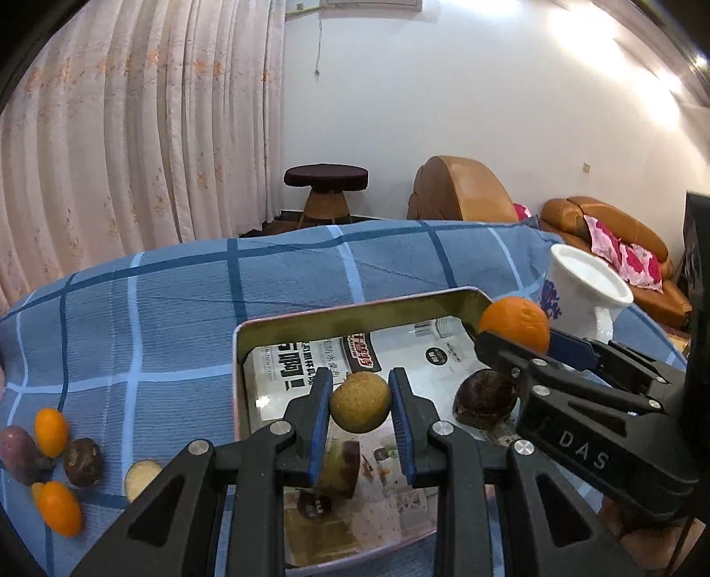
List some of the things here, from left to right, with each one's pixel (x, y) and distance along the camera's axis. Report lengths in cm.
dark round stool: [326, 200]; 185.8 cm
newspaper: [436, 355]; 21.7 cm
brown leather sofa: [445, 187]; 115.2 cm
metal tray: [468, 304]; 23.1 cm
pink floral pillow: [522, 212]; 150.3 cm

